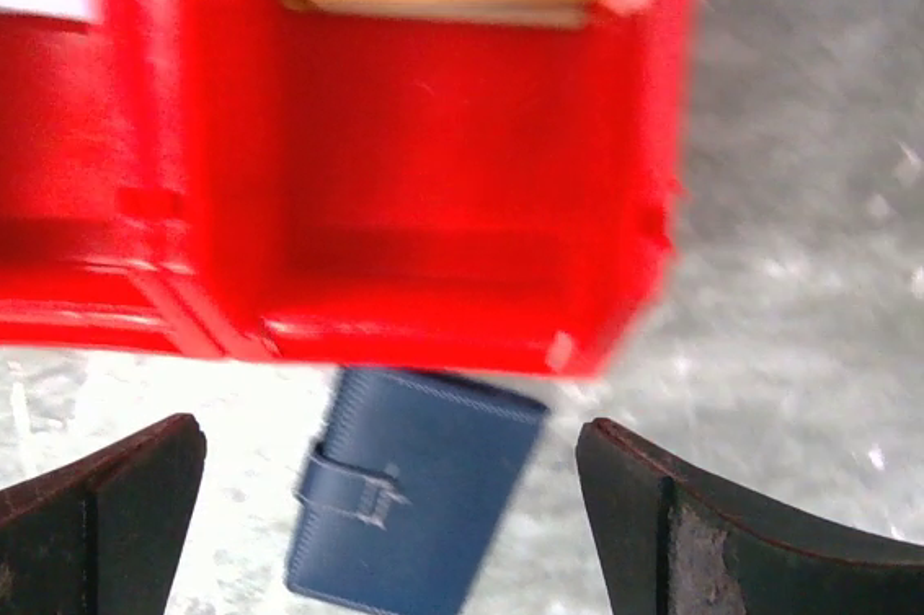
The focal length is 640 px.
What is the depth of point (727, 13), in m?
0.20
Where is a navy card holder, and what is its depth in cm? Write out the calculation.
Position in the image: (418, 459)
Edges: (309, 456), (495, 526)
Size in pixels = sqrt((495 - 309)^2 + (526 - 456)^2) = 199 px
True size: about 7.5 cm
Distance = focal length * true size / size in pixels = 640 * 7.5 / 199 = 24.1 cm
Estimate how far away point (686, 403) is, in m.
0.24
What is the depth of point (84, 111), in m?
0.22
